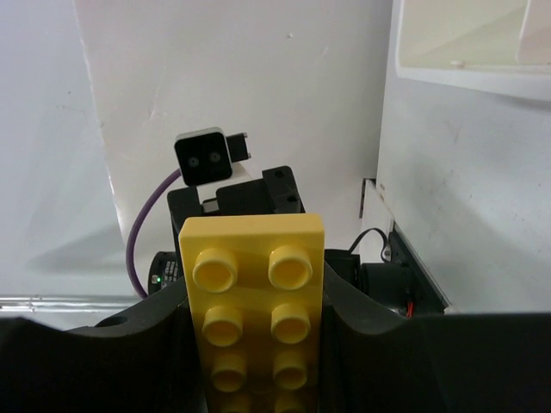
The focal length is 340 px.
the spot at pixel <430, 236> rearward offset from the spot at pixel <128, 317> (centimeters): 32.3
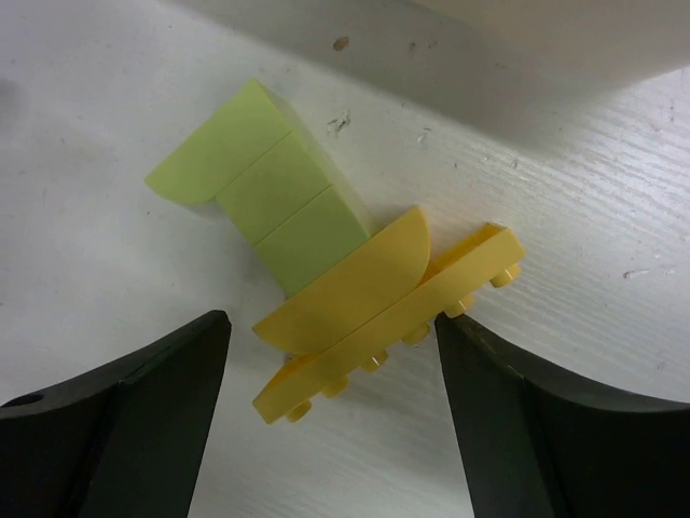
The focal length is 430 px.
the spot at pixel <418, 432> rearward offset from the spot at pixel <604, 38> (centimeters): 3.0
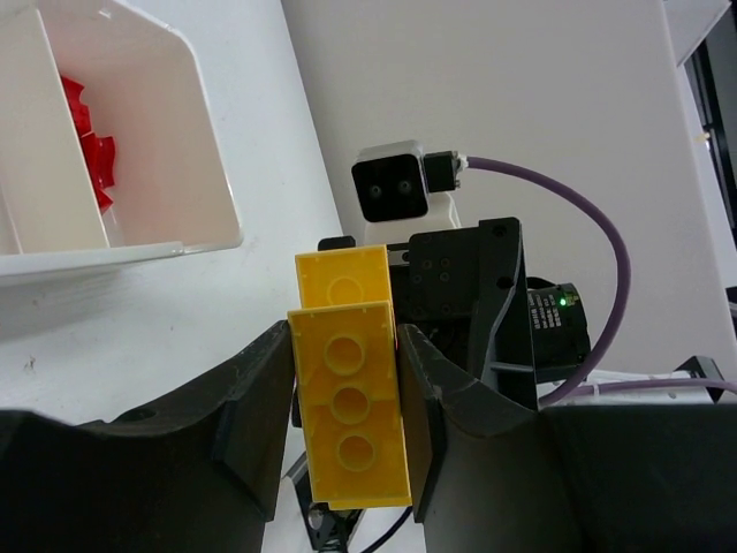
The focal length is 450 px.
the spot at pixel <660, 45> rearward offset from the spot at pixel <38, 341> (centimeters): 37.9
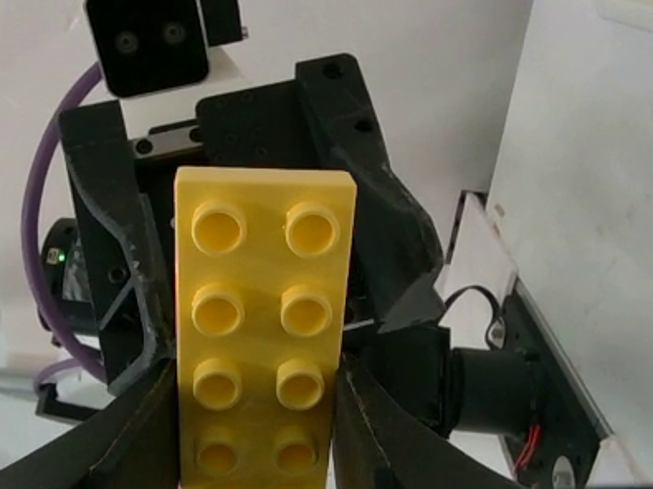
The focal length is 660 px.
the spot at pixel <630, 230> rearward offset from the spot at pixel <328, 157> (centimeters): 16.9
